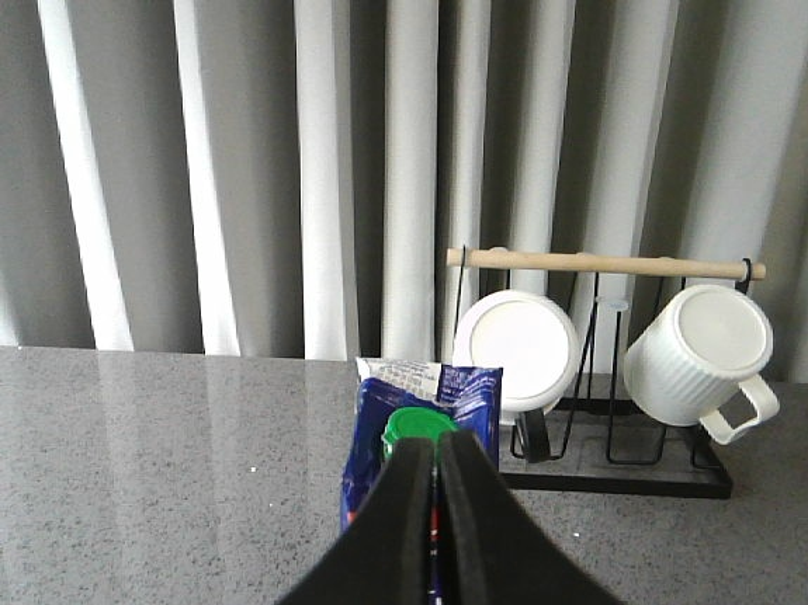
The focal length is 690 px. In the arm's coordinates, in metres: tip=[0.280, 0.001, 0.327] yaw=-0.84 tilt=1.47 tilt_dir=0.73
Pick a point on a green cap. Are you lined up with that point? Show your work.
Green cap: at (411, 421)
Where the gripper would land if it went straight down: below the image
Gap right in the image ≈ -0.008 m
Gap up in the image ≈ 0.128 m
Image right, in the arm's axes = (cos(yaw), sin(yaw)) = (cos(-0.84), sin(-0.84)) = (0.667, -0.745)
Image up, in the arm's axes = (-sin(yaw), cos(yaw)) = (0.745, 0.667)
Move = gap right × image right + gap up × image up = -0.008 × (0.667, -0.745) + 0.128 × (0.745, 0.667) = (0.090, 0.091) m
New position = tip + move = (0.280, 0.001) + (0.090, 0.091) = (0.370, 0.092) m
Length of the move = √(0.090² + 0.091²) = 0.128 m
Lined up (within 0.02 m)? 0.128 ≥ 0.02, so no
